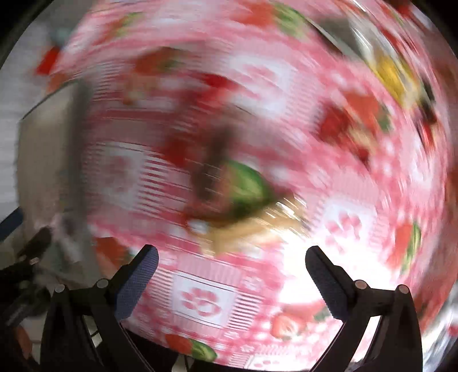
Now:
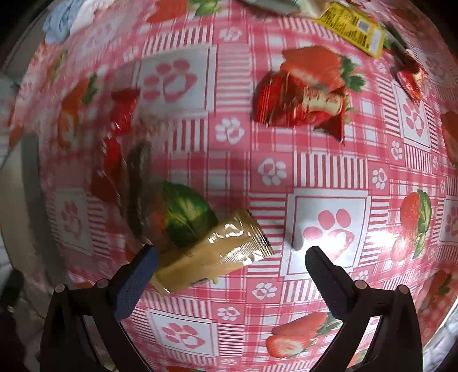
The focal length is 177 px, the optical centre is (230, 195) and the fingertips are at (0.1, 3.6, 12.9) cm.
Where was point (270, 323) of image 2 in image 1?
[282, 299]
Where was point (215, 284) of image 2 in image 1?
[251, 253]
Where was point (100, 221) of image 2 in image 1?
[156, 181]
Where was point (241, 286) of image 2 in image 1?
[272, 259]
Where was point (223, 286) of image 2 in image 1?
[258, 256]
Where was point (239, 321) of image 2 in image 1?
[259, 292]
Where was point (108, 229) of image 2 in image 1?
[164, 190]
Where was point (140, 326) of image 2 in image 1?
[159, 289]
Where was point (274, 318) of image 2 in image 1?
[288, 295]
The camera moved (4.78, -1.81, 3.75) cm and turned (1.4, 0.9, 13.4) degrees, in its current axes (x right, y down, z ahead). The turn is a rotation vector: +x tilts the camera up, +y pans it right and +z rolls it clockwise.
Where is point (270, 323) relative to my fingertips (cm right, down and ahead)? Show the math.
In image 1: (282, 299)
Lens distortion: too large to triangulate
Depth ~ 14.4 cm
Right of the camera ~ 4.0 cm
Down from the camera ~ 13.2 cm
Offset = (right, down, depth) - fingertips = (4.0, 13.2, 14.4) - (0.1, 3.6, 12.9) = (3.9, 9.6, 1.5) cm
Between the fingers? no
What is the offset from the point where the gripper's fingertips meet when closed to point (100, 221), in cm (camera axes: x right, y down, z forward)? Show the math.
In image 1: (156, 181)
Lens distortion: too large to triangulate
Depth ~ 14.2 cm
Right of the camera ~ -13.2 cm
Down from the camera ~ 2.7 cm
Offset = (right, down, depth) - fingertips = (-13.2, 2.7, 14.2) - (0.1, 3.6, 12.9) = (-13.3, -0.9, 1.3) cm
Between the fingers? no
